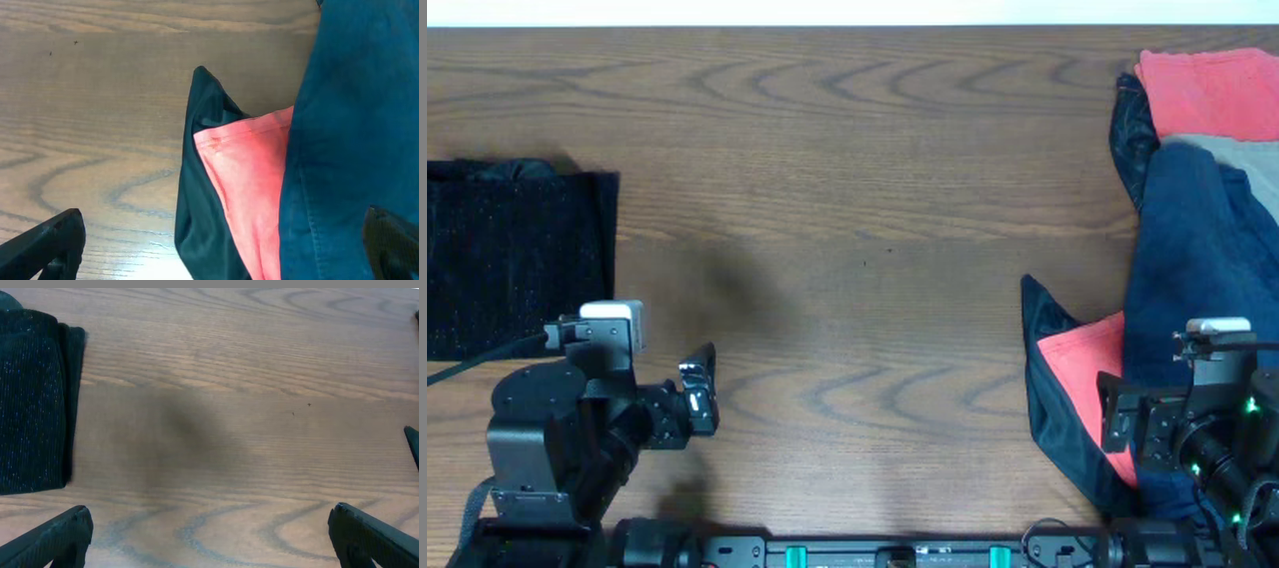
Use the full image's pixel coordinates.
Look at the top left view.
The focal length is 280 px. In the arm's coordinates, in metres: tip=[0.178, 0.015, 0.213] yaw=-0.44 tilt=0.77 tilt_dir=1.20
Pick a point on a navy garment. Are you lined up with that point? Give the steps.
Navy garment: pixel (381, 109)
Where the gripper would land, going straight down: (236, 229)
Error right in the picture ~ 0.146 m
Error up in the picture ~ 0.111 m
Picture right, in the arm's axes = (cos(yaw), sin(yaw)) = (cos(-0.44), sin(-0.44)) = (0.905, -0.426)
Picture up, in the arm's axes = (-sin(yaw), cos(yaw)) = (0.426, 0.905)
Move = error right * picture right + error up * picture up = 0.146 * (0.905, -0.426) + 0.111 * (0.426, 0.905) = (0.179, 0.038) m
New position = tip + move = (0.178, 0.015) + (0.179, 0.038) = (0.357, 0.053) m
Length of the move = sqrt(0.179**2 + 0.038**2) = 0.183 m
Lined up (within 0.02 m)? 0.183 >= 0.02, so no
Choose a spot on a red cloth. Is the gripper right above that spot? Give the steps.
Red cloth: pixel (241, 176)
Where the gripper would land, going straight down: (236, 229)
Error right in the picture ~ 0.007 m
Error up in the picture ~ 0.054 m
Picture right, in the arm's axes = (cos(yaw), sin(yaw)) = (cos(-0.44), sin(-0.44)) = (0.905, -0.426)
Picture up, in the arm's axes = (-sin(yaw), cos(yaw)) = (0.426, 0.905)
Move = error right * picture right + error up * picture up = 0.007 * (0.905, -0.426) + 0.054 * (0.426, 0.905) = (0.029, 0.046) m
New position = tip + move = (0.178, 0.015) + (0.029, 0.046) = (0.207, 0.061) m
Length of the move = sqrt(0.029**2 + 0.046**2) = 0.054 m
Lined up (within 0.02 m)? 0.054 >= 0.02, so no
